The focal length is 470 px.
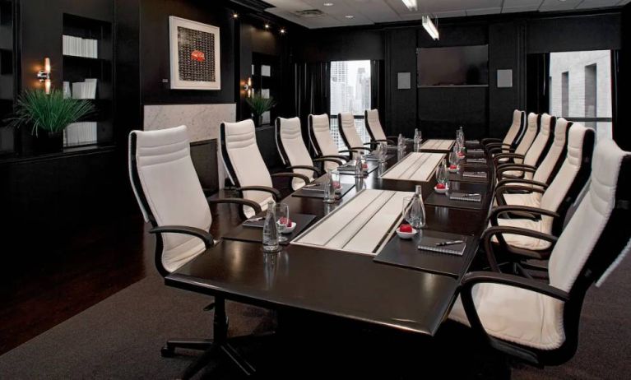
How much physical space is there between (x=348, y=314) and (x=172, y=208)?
4.65ft

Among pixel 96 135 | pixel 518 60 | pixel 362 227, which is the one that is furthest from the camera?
pixel 518 60

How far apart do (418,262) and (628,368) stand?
1.44 m

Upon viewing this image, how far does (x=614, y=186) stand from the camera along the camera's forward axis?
54.8 inches

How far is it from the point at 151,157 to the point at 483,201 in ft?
5.70

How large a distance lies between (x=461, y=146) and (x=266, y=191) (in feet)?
8.47

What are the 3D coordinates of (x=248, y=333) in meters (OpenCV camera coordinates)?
(-0.37, 0.79, 2.58)

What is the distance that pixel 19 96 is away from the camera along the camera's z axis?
4.18 m

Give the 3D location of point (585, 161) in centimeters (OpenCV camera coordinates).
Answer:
(140, -15, 244)

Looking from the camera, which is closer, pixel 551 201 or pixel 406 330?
pixel 406 330

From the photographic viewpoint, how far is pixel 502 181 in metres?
3.40

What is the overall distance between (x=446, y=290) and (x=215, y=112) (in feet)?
18.7

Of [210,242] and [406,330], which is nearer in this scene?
[406,330]

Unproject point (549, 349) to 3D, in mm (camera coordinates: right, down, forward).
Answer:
(768, 524, 1541)

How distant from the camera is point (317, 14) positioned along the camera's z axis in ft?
26.3

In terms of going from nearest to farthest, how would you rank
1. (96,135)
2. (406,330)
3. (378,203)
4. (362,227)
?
(406,330) → (362,227) → (378,203) → (96,135)

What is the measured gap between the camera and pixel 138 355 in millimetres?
2342

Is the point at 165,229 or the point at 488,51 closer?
the point at 165,229

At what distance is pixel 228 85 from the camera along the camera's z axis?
23.4 feet

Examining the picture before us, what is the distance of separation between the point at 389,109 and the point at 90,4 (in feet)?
18.9

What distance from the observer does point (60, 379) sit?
7.02 ft

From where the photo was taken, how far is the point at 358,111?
31.9ft

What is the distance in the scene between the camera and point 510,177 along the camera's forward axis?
12.4 ft
